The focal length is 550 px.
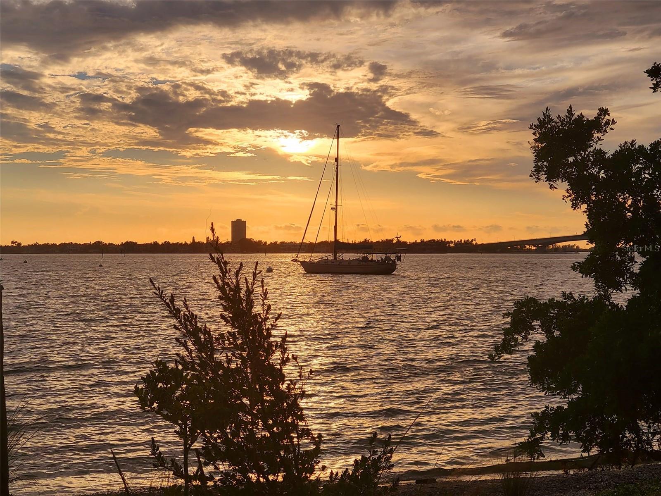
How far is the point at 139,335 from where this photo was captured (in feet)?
143

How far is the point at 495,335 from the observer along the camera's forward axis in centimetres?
4381

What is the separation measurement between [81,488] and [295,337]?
93.6 feet

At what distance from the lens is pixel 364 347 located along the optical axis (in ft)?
125

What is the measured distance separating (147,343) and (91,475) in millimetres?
24471

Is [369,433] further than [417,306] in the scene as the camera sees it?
No

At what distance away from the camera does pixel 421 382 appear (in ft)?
87.5

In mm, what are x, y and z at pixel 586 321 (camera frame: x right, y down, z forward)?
(4677, 1342, 10000)

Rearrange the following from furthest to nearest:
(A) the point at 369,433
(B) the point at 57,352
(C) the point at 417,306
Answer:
(C) the point at 417,306 → (B) the point at 57,352 → (A) the point at 369,433

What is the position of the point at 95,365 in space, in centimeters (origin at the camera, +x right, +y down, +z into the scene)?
(-1341, 671, 3119)

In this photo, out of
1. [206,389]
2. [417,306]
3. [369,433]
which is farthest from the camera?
[417,306]

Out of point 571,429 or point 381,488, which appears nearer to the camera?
point 381,488

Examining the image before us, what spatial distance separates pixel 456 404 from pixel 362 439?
20.0 ft

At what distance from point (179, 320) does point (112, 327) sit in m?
47.1

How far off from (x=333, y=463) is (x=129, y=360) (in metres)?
20.7

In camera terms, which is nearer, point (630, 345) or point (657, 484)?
point (630, 345)

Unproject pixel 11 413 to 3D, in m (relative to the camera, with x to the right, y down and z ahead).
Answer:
(-11.71, 6.07, 20.08)

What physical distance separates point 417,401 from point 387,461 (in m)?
16.9

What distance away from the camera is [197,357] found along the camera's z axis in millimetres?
6863

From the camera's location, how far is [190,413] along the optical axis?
6547 mm

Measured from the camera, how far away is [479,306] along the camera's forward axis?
6881 cm

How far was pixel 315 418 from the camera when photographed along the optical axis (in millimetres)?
20562

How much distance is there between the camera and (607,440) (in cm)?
884
